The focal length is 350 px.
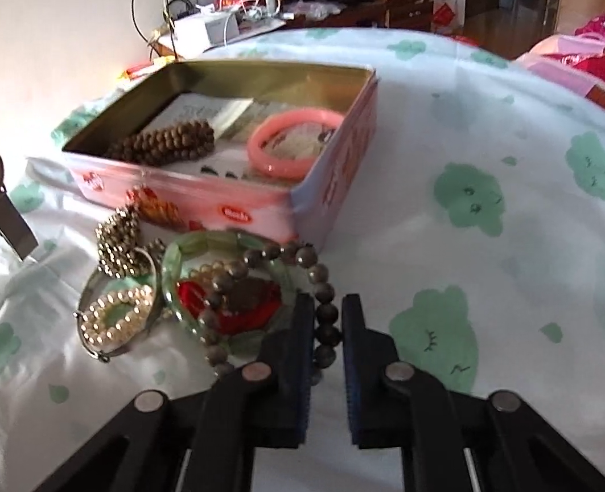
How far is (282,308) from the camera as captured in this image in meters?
0.142

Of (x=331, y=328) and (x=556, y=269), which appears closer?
(x=331, y=328)

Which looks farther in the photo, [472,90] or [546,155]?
[472,90]

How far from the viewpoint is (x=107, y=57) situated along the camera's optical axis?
1.135m

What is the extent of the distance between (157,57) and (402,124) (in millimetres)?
1431

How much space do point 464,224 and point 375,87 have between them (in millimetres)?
113

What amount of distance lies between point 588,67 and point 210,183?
75.0 centimetres

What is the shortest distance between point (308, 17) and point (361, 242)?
1321 mm

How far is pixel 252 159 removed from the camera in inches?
9.04

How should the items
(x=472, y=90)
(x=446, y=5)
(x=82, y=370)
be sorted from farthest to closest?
1. (x=446, y=5)
2. (x=472, y=90)
3. (x=82, y=370)

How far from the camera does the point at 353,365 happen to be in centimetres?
8.0

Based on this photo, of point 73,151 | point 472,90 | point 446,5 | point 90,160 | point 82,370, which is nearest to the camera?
point 82,370

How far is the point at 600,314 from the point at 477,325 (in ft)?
0.239

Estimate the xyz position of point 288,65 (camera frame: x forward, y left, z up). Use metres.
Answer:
(0.250, 0.012, 0.142)

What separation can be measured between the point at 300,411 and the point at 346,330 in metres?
0.031

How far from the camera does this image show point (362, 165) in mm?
222

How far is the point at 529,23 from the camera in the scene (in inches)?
97.50

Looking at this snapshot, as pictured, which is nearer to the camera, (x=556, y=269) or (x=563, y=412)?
(x=563, y=412)

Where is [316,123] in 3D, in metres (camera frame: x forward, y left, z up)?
(0.259, -0.010, 0.095)

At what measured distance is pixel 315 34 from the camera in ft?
1.253

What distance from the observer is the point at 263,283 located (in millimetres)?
146

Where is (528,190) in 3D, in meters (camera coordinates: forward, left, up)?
(0.189, -0.145, 0.033)

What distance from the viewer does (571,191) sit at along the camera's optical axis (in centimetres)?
18.3
